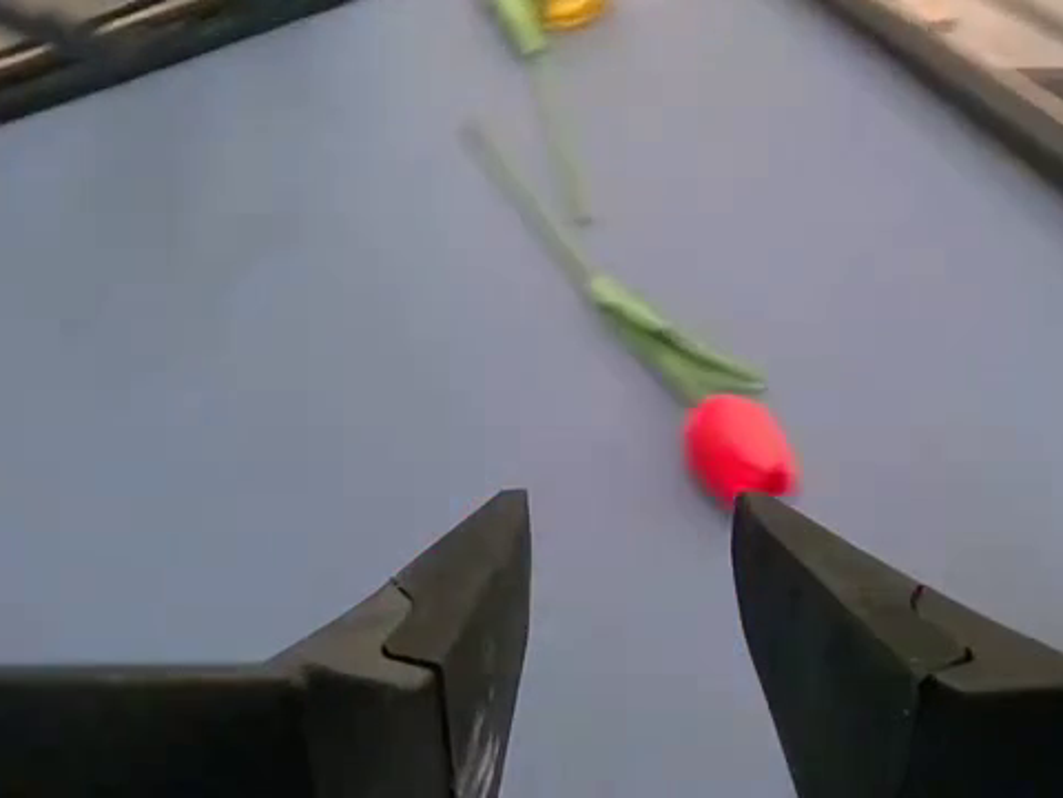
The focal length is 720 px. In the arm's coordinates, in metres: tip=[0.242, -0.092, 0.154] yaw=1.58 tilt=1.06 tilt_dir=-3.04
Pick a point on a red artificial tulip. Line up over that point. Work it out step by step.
Red artificial tulip: pixel (736, 442)
Going straight down, the gripper lands at: (683, 773)
Error right in the image ≈ 0.032 m
Error up in the image ≈ 0.105 m
Image right, in the arm's axes = (cos(yaw), sin(yaw)) = (cos(1.58), sin(1.58)) = (-0.009, 1.000)
Image up, in the arm's axes = (-sin(yaw), cos(yaw)) = (-1.000, -0.009)
Move = error right * image right + error up * image up = 0.032 * (-0.009, 1.000) + 0.105 * (-1.000, -0.009) = (-0.105, 0.031) m
Target = tip + move = (0.242, -0.092) + (-0.105, 0.031) = (0.137, -0.061) m
Distance to move = sqrt((-0.105)^2 + 0.031^2) = 0.109 m
Lined up to begin with (within 0.02 m)? 0.109 >= 0.02, so no
